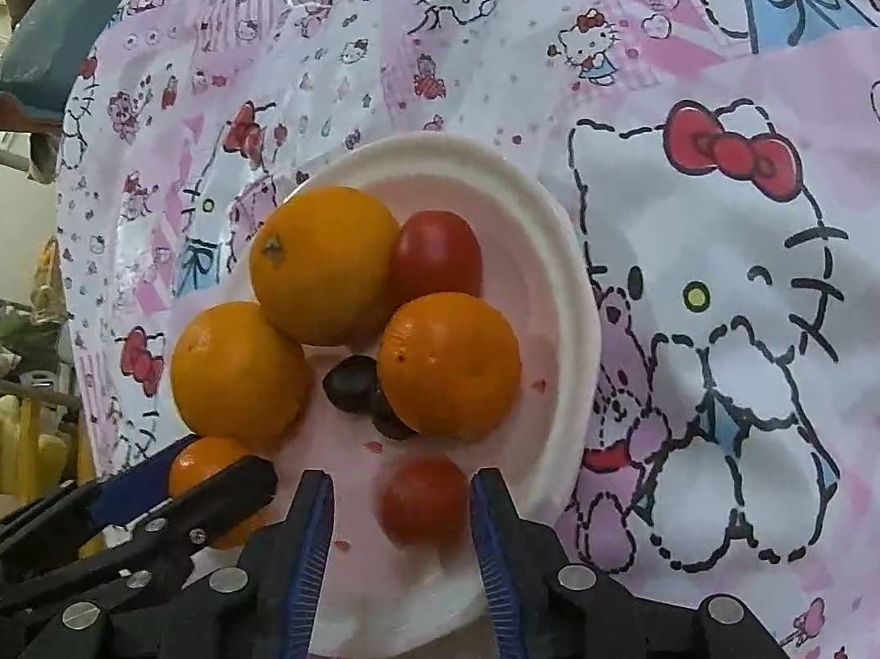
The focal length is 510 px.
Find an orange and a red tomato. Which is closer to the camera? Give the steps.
Orange: at (449, 353), depth ~ 13.9 cm
Red tomato: at (435, 256), depth ~ 16.5 cm
Comparison: 13.9 < 16.5
Answer: orange
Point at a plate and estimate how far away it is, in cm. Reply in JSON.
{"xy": [389, 601], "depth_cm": 15.3}
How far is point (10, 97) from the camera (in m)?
0.334
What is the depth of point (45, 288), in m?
1.672
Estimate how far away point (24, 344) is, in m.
1.793
